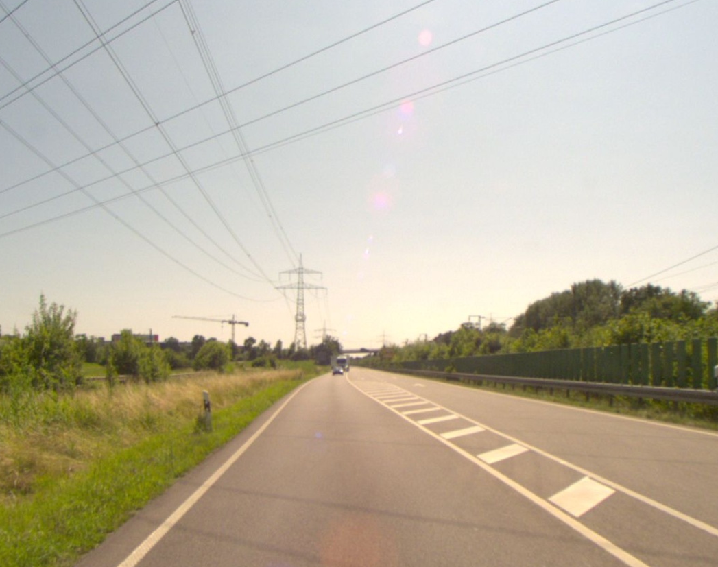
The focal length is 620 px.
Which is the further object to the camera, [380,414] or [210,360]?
[210,360]

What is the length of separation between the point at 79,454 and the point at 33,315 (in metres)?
23.6

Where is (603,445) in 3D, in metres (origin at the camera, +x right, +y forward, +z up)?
(4.46, 11.36, -3.01)

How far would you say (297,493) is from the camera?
308 inches

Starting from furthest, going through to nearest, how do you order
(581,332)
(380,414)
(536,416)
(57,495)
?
1. (581,332)
2. (380,414)
3. (536,416)
4. (57,495)

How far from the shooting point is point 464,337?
6551cm

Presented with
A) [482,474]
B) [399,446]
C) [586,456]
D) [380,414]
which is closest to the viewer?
[482,474]

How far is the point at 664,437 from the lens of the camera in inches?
490

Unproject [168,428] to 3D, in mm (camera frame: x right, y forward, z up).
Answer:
(-4743, 14837, -3572)

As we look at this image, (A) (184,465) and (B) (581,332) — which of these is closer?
(A) (184,465)

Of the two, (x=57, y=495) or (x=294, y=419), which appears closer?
(x=57, y=495)

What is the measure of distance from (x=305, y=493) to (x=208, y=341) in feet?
216

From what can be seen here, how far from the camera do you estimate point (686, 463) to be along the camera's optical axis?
9267 millimetres

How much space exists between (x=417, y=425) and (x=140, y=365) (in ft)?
102

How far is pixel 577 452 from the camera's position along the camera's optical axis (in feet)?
34.9

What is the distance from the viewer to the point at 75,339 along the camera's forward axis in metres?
31.8

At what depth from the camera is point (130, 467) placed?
968 cm

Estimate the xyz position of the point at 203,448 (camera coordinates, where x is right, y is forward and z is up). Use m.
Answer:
(-3.04, 11.61, -3.19)

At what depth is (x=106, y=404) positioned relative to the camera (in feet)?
47.9

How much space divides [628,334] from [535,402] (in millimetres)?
5130

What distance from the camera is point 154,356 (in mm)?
46298

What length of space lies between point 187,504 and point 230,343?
65.4 m

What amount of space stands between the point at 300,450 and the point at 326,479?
127 inches
